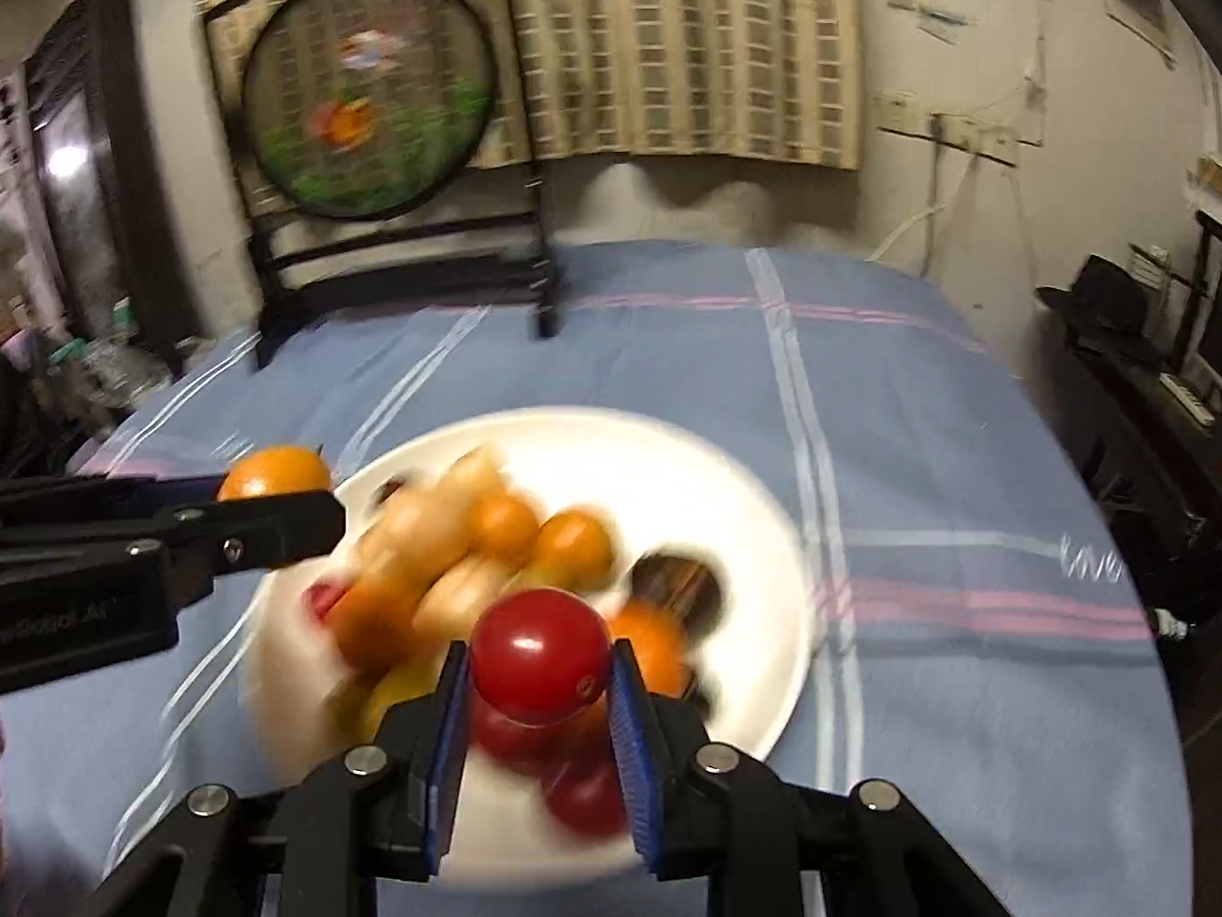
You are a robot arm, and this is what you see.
Operator: need width of the smooth round red tomato located at 541,650
A: 2.9 centimeters
B: 0.9 centimeters
C: 5.3 centimeters
D: 1.6 centimeters
Robot: A
Operator: Which has more distance from the camera: the small orange fruit located at 281,470 or the smooth round red tomato located at 541,650?
A: the small orange fruit
B: the smooth round red tomato
Robot: A
